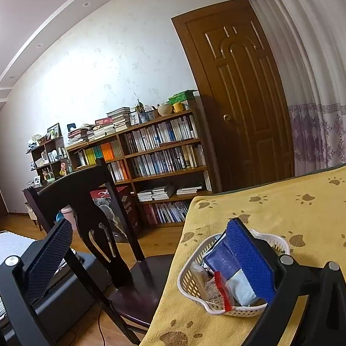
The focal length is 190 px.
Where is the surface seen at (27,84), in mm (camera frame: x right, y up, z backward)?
(-2519, 1577, -2418)

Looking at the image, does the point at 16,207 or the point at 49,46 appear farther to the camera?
the point at 16,207

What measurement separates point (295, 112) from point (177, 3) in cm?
159.7

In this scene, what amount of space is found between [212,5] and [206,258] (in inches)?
84.51

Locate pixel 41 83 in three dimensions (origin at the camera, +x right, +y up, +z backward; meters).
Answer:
(-2.047, 1.446, -2.297)

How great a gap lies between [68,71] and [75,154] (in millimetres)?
1186

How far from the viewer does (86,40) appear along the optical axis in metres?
1.878

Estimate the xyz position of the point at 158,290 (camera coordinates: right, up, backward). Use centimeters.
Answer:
(-4.3, -46.5, -66.4)

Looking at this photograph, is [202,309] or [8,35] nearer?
[202,309]

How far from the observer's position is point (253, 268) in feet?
0.262

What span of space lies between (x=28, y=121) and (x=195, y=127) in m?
2.951

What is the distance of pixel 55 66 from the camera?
213.6 cm

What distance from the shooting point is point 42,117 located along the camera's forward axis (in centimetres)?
247.7

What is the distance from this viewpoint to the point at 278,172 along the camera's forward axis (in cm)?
173.4

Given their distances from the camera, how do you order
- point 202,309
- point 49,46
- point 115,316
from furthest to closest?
point 49,46 → point 115,316 → point 202,309

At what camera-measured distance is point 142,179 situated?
77.10 inches

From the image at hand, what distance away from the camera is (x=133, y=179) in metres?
1.986

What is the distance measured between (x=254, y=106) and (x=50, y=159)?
2735mm

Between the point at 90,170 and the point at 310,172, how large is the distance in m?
0.888

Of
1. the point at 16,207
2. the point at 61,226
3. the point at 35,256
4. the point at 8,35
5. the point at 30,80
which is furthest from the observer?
the point at 16,207

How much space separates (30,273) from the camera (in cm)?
5.9

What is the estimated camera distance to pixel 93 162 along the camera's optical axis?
2.184 metres
